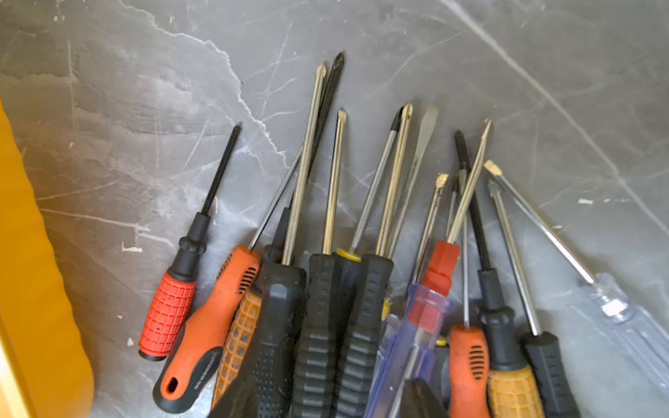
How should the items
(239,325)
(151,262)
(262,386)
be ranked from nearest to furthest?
(262,386) < (239,325) < (151,262)

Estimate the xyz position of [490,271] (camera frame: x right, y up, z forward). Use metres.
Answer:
(0.073, -0.027, 0.176)

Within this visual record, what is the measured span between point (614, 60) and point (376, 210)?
133 mm

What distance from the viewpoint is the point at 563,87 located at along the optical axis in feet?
0.594

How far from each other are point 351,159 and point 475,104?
67mm

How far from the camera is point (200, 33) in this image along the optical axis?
0.645ft

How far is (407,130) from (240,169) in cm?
9.2

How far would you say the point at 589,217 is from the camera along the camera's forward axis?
0.596 ft

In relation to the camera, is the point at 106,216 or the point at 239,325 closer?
the point at 239,325

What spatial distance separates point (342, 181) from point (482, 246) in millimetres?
75

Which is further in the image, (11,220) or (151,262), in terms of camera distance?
(151,262)

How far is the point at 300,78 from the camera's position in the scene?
19.2 centimetres

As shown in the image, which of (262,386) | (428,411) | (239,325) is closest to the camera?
(428,411)

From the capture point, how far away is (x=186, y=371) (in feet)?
0.572

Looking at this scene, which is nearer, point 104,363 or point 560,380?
point 560,380

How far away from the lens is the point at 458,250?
0.559 ft

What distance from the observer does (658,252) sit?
179 mm

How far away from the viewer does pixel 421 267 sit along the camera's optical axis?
184 mm

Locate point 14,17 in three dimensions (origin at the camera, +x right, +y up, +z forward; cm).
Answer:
(-20.3, 11.3, 21.1)

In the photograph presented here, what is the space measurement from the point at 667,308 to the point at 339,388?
158mm

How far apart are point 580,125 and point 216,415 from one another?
195mm

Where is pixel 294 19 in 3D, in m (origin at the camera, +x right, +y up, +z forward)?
(-0.022, 0.097, 0.192)

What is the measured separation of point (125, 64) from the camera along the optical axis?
201 mm
